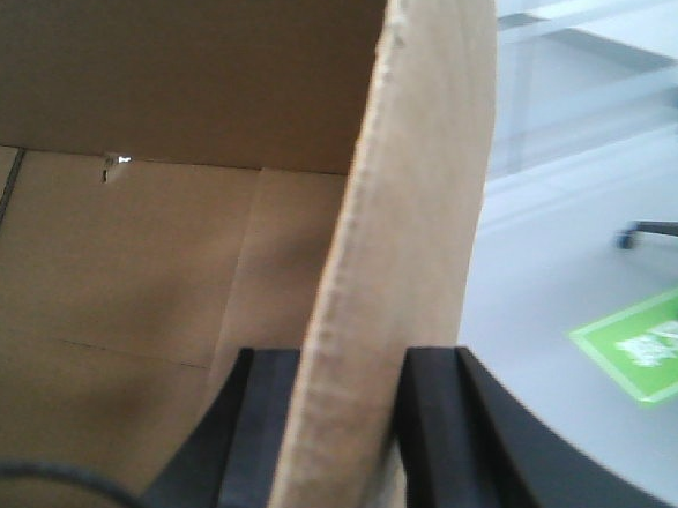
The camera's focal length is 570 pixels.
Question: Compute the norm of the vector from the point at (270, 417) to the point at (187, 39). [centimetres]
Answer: Around 19.5 centimetres.

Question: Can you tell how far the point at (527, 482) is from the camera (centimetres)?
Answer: Around 7.0 centimetres.

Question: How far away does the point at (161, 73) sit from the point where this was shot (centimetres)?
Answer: Around 27.3 centimetres.

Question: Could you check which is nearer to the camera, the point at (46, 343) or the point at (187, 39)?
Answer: The point at (187, 39).

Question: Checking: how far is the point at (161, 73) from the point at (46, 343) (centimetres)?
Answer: Around 18.9 centimetres.

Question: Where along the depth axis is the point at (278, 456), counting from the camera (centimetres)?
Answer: Around 8.2 centimetres.

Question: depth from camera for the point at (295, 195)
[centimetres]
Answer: Around 35.6 centimetres.

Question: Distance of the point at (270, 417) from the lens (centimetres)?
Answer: Around 9.0 centimetres.

